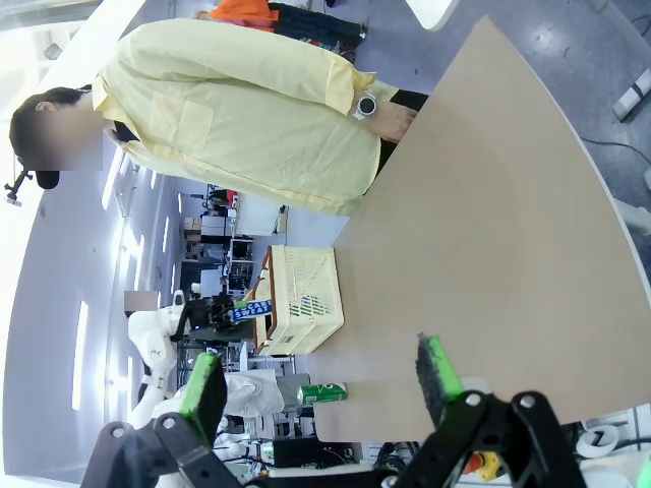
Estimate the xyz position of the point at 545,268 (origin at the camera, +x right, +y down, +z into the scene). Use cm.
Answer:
(27.2, 1.6, 39.1)

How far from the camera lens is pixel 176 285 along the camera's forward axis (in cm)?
505.4

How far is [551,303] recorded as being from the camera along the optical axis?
1.240 feet

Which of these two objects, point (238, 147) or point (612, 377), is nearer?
point (612, 377)

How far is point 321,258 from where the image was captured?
3.351 ft

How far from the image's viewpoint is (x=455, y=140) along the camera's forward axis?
0.58 meters

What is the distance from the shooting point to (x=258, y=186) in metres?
0.83

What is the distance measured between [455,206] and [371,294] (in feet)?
1.15

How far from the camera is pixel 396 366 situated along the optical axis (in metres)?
0.73

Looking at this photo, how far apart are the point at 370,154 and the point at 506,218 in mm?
411

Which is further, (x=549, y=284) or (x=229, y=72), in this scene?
(x=229, y=72)

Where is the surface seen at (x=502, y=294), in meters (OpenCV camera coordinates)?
(0.250, 0.053, 0.464)

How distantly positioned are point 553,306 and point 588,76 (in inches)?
38.77

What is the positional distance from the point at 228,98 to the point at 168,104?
125mm

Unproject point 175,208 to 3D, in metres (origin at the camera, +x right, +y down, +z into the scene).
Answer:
(-2.089, -0.674, 5.066)

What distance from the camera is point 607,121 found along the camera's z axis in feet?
2.67

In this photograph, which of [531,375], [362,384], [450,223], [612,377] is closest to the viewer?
[612,377]

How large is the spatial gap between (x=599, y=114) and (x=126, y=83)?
1.27 m

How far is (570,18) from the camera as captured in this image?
87.2 centimetres

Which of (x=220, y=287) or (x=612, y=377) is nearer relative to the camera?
(x=612, y=377)

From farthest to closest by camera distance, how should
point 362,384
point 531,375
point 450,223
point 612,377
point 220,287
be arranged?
point 220,287 → point 362,384 → point 450,223 → point 531,375 → point 612,377

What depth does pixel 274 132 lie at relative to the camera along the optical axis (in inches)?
29.26

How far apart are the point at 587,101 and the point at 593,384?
101.5 cm
